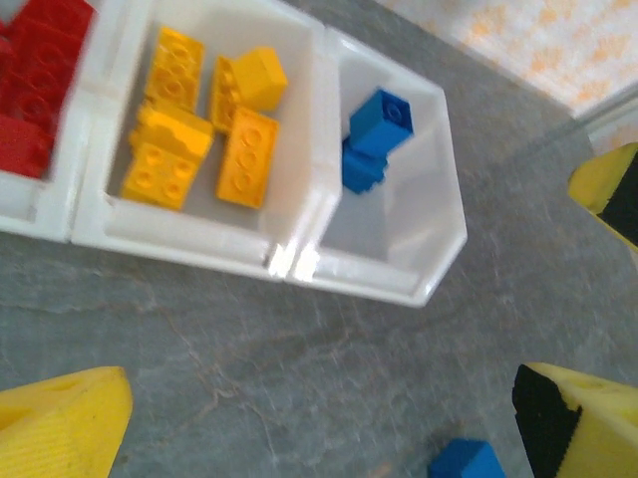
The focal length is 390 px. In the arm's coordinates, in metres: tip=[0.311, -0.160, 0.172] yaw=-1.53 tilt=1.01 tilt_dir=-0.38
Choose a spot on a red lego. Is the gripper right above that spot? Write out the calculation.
Red lego: at (25, 146)
Spot straight below the gripper: (165, 405)
Gap right in the image ≈ -0.093 m
Gap up in the image ≈ 0.117 m
Image right, in the arm's axes = (cos(yaw), sin(yaw)) = (cos(-1.53), sin(-1.53)) = (0.041, -0.999)
Image up, in the arm's axes = (-sin(yaw), cos(yaw)) = (0.999, 0.041)
Move = gap right × image right + gap up × image up = -0.093 × (0.041, -0.999) + 0.117 × (0.999, 0.041) = (0.113, 0.098) m
New position = tip + move = (0.311, -0.160) + (0.113, 0.098) = (0.424, -0.062) m
Distance to move = √(0.113² + 0.098²) = 0.150 m
Lined up (within 0.02 m)? 0.150 ≥ 0.02, so no
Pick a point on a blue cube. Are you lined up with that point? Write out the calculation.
Blue cube: at (382, 123)
Spot straight below the gripper: (165, 405)
Gap right in the image ≈ 0.105 m
Gap up in the image ≈ 0.186 m
Image right, in the arm's axes = (cos(yaw), sin(yaw)) = (cos(-1.53), sin(-1.53)) = (0.041, -0.999)
Image up, in the arm's axes = (-sin(yaw), cos(yaw)) = (0.999, 0.041)
Move = gap right × image right + gap up × image up = 0.105 × (0.041, -0.999) + 0.186 × (0.999, 0.041) = (0.190, -0.097) m
New position = tip + move = (0.311, -0.160) + (0.190, -0.097) = (0.501, -0.257) m
Distance to move = √(0.190² + (-0.097)²) = 0.213 m
Lined up (within 0.02 m)? 0.213 ≥ 0.02, so no
